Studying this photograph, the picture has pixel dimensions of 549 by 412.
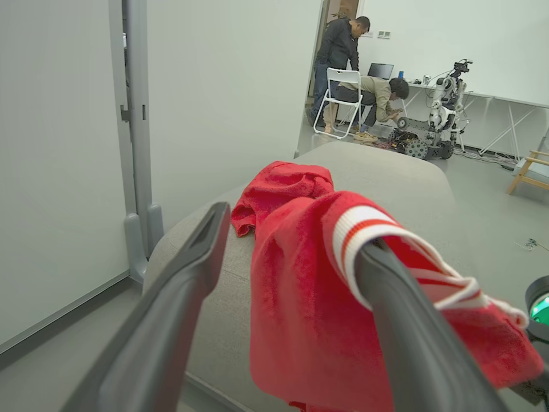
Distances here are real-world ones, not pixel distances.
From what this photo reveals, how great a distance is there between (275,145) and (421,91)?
9.785 ft

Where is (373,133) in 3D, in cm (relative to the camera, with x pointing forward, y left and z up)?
(352.2, -127.4, 92.8)

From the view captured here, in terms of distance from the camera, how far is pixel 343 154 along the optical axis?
3.311ft

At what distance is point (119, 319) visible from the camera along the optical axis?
691mm

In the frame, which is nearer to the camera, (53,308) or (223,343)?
(223,343)

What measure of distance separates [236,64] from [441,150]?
279.6 cm

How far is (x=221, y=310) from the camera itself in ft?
1.330

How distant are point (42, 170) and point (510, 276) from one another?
1.653 metres

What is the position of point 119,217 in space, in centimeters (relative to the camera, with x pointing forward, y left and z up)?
(67.9, 37.7, -2.8)

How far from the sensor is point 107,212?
0.642 m

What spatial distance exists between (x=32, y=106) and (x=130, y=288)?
519 millimetres

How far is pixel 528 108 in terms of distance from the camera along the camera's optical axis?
10.385 ft

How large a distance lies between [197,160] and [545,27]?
4132 millimetres

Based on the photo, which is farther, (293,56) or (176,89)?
(293,56)

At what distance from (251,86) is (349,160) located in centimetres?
44.4

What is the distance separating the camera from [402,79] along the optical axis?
10.664 ft

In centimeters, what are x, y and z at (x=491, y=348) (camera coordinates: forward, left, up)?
(9.7, -7.7, -5.1)

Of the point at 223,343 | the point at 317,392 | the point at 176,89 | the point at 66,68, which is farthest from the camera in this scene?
the point at 176,89

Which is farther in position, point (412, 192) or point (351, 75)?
point (351, 75)

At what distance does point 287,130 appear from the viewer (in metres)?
1.398

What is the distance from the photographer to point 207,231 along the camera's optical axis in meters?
0.089

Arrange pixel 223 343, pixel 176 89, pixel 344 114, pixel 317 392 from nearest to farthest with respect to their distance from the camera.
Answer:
pixel 317 392 < pixel 223 343 < pixel 176 89 < pixel 344 114

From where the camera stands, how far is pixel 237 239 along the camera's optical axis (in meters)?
0.452
